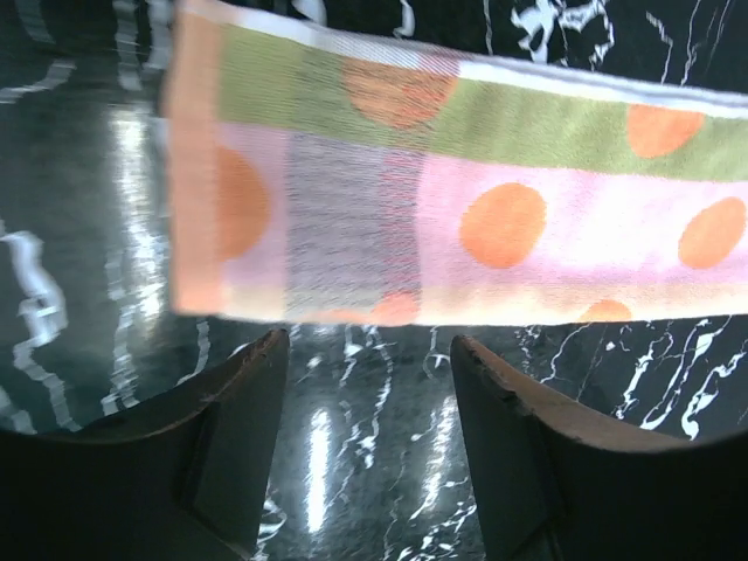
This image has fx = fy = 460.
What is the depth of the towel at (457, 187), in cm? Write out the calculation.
Real size ≈ 12.0 cm
Endpoints: (453, 324), (461, 53)
Apparent size = √((461 − 453)² + (324 − 53)²) = 271 px
Distance = focal length × real size / apparent size = 460 × 12.0 / 271 = 20.4 cm
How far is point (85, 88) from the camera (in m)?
0.161
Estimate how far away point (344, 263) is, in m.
0.189
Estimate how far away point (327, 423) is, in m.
0.260
